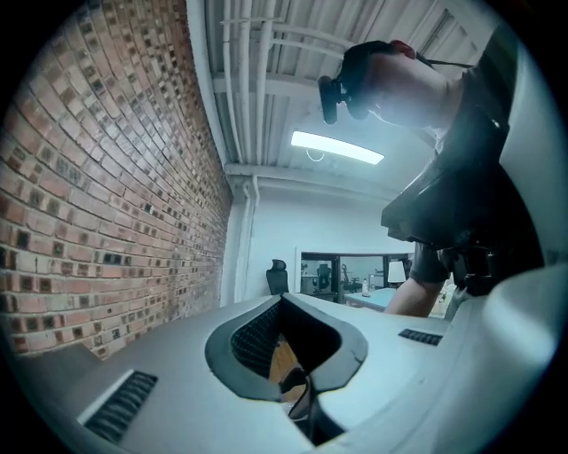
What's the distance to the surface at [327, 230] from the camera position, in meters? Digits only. 2.576
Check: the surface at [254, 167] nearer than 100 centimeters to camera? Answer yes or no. No
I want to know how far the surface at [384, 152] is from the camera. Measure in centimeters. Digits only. 174.0
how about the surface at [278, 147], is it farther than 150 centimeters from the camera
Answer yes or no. Yes
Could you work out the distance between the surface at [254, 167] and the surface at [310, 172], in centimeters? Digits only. 87.4
